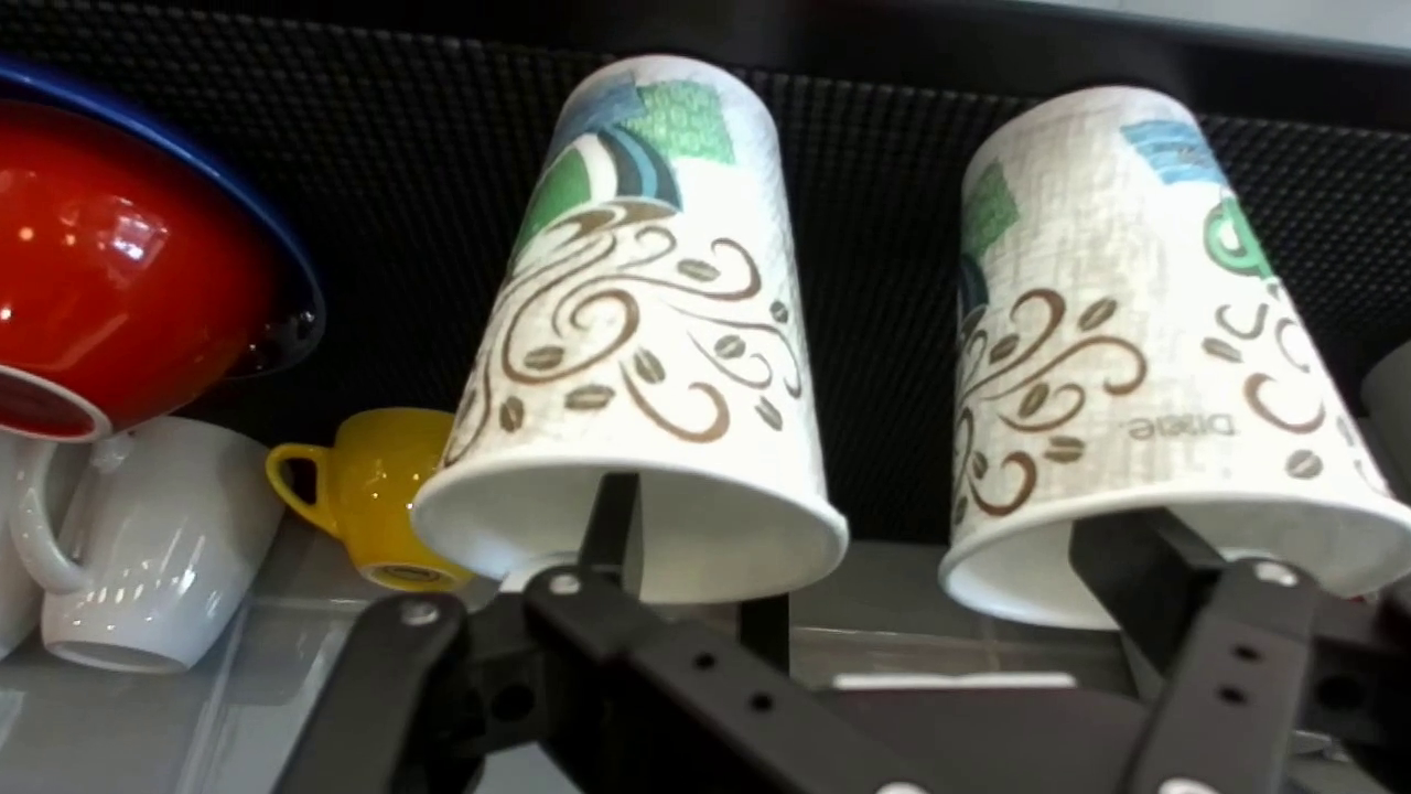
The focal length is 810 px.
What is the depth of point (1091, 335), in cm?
15.9
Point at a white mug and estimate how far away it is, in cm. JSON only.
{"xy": [164, 539], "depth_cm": 34.6}
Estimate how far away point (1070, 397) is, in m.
0.155
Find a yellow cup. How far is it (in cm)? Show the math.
Pixel: (391, 497)
Edge pixels: (354, 415), (376, 582)
Size in pixels = √((376 - 354)² + (582 - 415)²) = 168 px
Actual size ≈ 7.4 cm
Depth = focal length · actual size / size in pixels = 810 · 7.4 / 168 = 35.7 cm
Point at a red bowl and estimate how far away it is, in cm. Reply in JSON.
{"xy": [132, 264], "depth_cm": 20.5}
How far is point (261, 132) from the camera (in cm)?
21.6
